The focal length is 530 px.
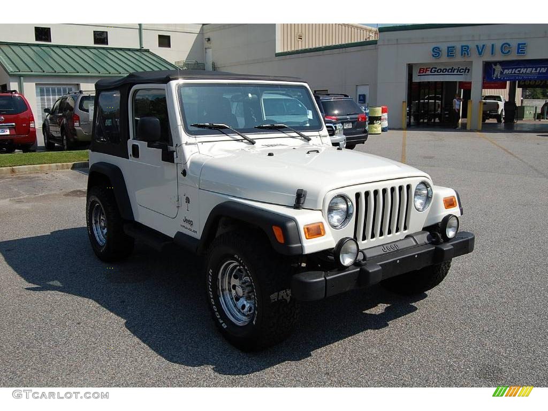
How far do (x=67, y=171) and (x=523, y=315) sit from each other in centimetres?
1082

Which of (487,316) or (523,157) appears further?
(523,157)

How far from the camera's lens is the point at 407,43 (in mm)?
26750

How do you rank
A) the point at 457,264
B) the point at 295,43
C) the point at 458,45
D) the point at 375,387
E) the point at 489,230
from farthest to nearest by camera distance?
the point at 295,43
the point at 458,45
the point at 489,230
the point at 457,264
the point at 375,387

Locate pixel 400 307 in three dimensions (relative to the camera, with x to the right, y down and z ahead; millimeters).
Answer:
(1111, 899, 4691)

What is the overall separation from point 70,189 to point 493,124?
25430mm

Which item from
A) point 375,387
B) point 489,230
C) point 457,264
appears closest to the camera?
point 375,387

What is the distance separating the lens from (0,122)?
15164 mm

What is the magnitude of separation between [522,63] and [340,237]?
81.6 feet

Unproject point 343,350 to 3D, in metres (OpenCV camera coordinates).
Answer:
(0.51, 1.07, 3.92)

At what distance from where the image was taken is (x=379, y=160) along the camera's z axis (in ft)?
14.1

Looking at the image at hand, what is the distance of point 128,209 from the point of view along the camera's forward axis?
545 centimetres

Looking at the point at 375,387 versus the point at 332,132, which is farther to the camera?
the point at 332,132

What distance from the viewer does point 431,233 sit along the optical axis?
421 centimetres

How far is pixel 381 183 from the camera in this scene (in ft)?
12.7

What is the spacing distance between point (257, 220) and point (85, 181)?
28.3 feet

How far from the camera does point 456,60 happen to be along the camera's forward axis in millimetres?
25797

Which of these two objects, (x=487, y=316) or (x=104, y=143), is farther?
(x=104, y=143)

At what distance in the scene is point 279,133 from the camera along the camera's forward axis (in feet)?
16.5

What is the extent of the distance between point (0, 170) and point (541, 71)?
75.6ft

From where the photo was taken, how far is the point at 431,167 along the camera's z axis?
43.2 feet

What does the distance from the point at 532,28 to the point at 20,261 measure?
24.3 m

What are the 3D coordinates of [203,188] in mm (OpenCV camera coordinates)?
(-563, -139, 4277)
